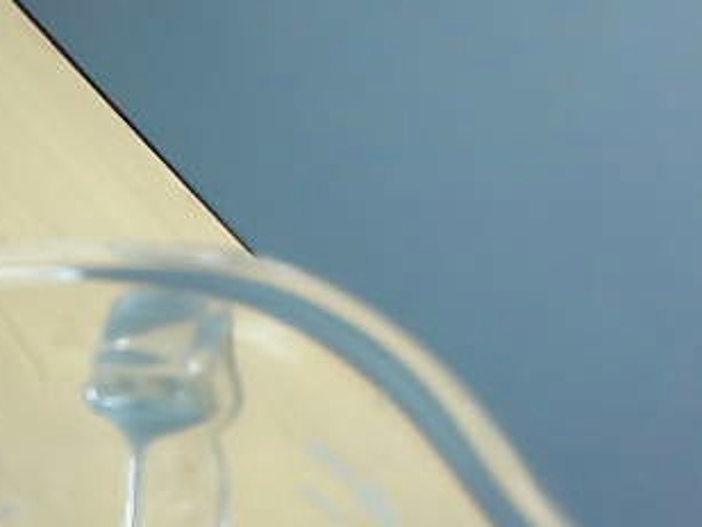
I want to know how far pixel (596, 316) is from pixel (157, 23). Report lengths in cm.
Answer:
It's about 42.0 centimetres.
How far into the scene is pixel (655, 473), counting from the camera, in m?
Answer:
Approximately 0.743 metres.
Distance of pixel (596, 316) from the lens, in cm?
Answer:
The camera is 73.1 centimetres from pixel (596, 316).
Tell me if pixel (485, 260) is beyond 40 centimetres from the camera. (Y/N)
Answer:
Y
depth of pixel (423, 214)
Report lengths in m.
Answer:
0.766 metres, roughly.
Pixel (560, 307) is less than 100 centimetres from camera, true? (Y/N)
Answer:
Y
